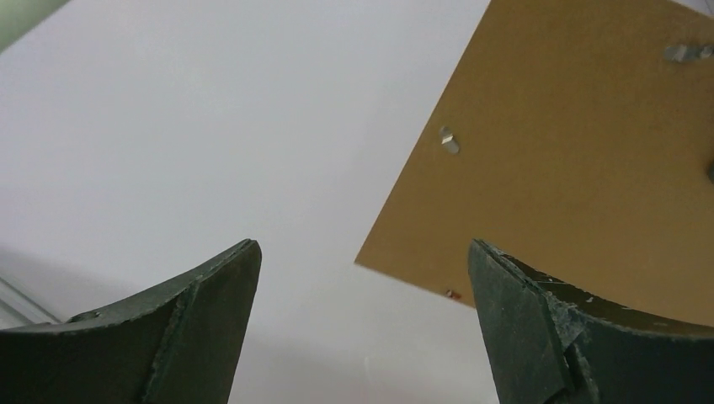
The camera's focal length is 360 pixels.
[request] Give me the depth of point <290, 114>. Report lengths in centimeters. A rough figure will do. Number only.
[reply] 57
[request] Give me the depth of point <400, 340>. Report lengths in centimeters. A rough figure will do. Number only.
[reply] 65
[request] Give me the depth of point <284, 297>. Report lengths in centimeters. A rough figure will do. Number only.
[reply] 60
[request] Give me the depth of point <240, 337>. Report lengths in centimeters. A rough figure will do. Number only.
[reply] 13
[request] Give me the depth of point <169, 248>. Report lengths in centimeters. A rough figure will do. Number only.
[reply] 56
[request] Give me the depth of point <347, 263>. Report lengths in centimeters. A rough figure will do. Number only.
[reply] 61
